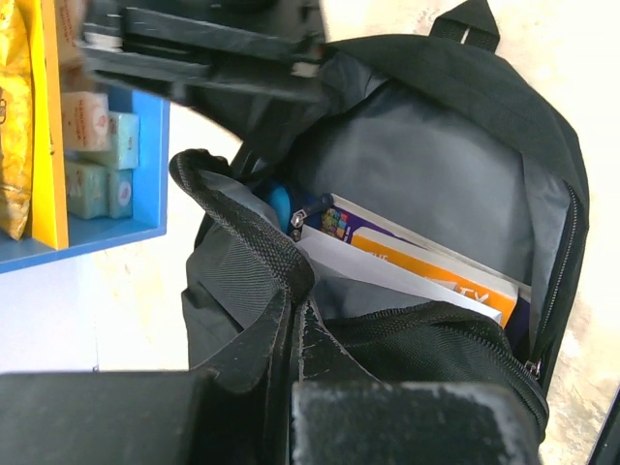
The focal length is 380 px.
From the lens, the spot at pixel 54,239 is about 39.8 cm away.
From the lens, the spot at pixel 383,149 is about 33.3 cm away.
From the lens, the spot at pixel 402,193 is about 32.9 cm away.
From the lens, the spot at pixel 510,54 is about 28.4 cm away.
From the lens, the spot at pixel 187,241 is about 50.5 cm away.
From the lens, the spot at pixel 482,218 is about 29.9 cm away.
